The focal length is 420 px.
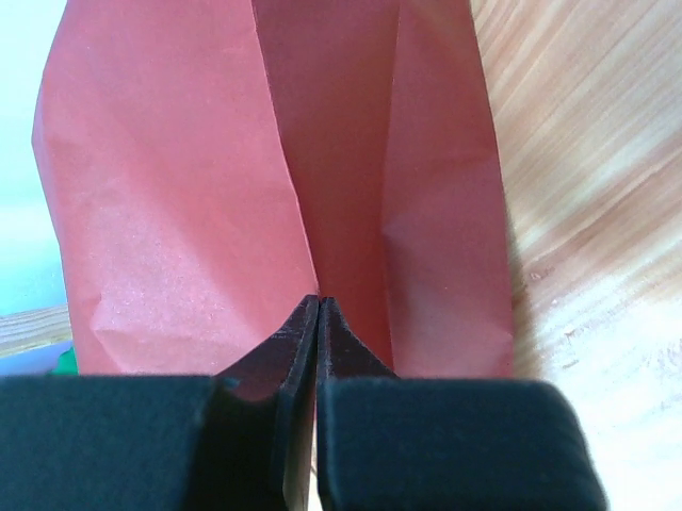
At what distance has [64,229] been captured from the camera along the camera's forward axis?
26.3 centimetres

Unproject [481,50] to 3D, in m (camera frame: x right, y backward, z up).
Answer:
(0.063, -0.182, 0.089)

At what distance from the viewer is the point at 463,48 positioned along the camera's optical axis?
178 millimetres

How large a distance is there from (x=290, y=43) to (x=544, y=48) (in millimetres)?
100

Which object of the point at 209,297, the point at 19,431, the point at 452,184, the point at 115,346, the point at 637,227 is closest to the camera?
the point at 19,431

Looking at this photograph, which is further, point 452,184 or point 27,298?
point 27,298

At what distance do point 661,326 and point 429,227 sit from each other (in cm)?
9.2

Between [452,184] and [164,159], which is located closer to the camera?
[452,184]

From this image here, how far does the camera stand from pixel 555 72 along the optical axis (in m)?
0.162

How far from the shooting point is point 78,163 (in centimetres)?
24.9

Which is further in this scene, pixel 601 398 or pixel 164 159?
pixel 164 159

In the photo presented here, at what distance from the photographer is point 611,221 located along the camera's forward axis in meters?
0.156

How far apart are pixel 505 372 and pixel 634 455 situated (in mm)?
55

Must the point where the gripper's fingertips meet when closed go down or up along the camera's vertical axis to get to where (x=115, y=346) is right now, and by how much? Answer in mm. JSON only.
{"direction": "down", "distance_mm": 36}

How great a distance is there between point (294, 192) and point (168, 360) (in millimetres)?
127

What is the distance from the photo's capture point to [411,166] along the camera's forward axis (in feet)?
0.563

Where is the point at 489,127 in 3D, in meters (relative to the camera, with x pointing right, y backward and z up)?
(0.067, -0.182, 0.055)

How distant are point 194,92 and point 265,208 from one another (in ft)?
0.224

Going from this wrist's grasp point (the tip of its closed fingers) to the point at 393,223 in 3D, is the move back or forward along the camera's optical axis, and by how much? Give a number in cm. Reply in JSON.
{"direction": "forward", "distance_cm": 2.1}

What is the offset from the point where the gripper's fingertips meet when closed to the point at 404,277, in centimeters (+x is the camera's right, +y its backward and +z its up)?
(3.4, -2.5, 0.9)

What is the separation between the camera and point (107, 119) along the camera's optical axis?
230 mm

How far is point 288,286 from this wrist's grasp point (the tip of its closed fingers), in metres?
0.026

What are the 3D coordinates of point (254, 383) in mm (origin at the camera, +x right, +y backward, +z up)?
(-15, -74, -23)

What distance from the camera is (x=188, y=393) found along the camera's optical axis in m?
0.032

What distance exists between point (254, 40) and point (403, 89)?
6.2 centimetres

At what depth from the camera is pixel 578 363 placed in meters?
0.173

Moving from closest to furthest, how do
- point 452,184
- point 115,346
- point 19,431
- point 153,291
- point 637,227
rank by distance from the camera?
1. point 19,431
2. point 637,227
3. point 452,184
4. point 153,291
5. point 115,346
